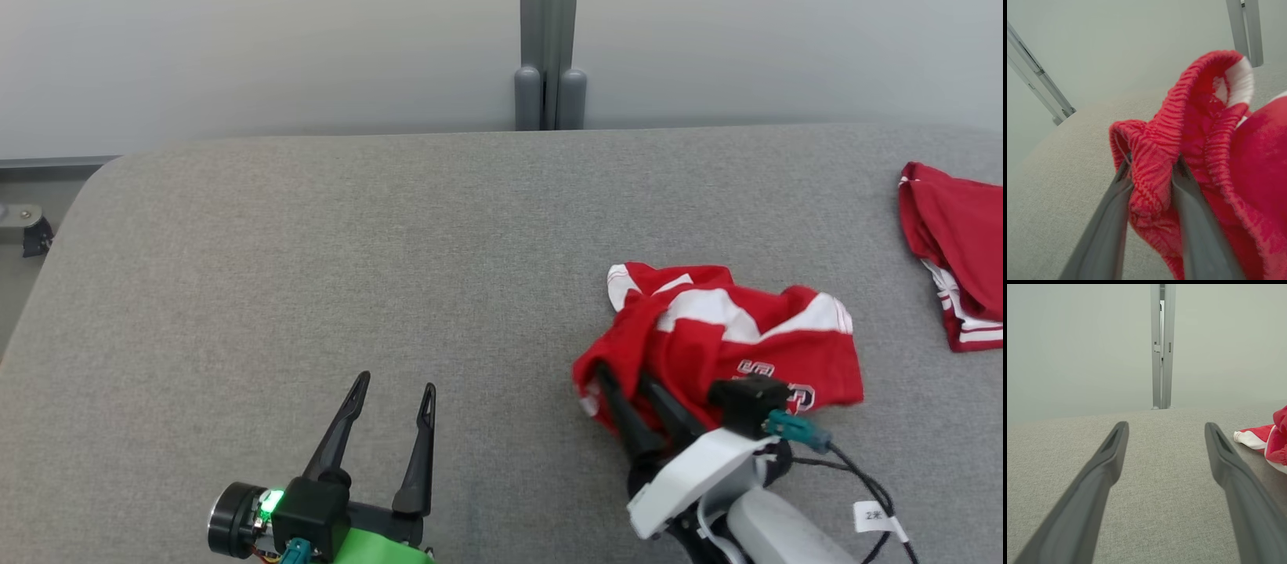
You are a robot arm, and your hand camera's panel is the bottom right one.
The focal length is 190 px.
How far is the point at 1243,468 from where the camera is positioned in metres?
0.076

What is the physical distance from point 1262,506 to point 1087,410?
0.790m

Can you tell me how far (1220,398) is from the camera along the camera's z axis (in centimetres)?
83.8

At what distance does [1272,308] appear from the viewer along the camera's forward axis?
67.4cm

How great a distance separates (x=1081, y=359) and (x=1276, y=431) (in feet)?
2.175

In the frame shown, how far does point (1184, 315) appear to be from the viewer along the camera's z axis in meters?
0.657

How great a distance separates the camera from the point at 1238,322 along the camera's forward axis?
685 millimetres

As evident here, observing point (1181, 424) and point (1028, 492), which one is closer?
point (1028, 492)

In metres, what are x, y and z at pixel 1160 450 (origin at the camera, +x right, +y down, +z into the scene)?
(0.025, 0.045, 0.331)

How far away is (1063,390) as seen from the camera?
0.741m

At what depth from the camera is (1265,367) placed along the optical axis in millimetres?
789

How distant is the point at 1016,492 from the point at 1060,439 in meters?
0.126

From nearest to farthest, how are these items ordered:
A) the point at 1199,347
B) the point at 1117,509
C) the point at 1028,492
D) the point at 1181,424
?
the point at 1117,509 < the point at 1028,492 < the point at 1181,424 < the point at 1199,347

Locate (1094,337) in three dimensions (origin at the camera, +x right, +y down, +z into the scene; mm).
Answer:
(-185, -305, 665)

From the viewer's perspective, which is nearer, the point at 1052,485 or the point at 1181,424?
the point at 1052,485

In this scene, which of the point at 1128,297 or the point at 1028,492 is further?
the point at 1128,297

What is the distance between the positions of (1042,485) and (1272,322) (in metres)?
0.920

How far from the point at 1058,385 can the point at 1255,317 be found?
0.802 meters

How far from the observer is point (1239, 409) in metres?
0.477

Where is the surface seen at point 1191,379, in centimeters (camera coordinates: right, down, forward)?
(18.8, -18.6, 77.8)

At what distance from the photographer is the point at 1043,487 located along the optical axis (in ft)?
0.900

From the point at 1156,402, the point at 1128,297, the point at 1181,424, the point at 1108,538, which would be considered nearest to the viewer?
the point at 1108,538

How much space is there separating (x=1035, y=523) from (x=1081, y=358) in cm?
59.5
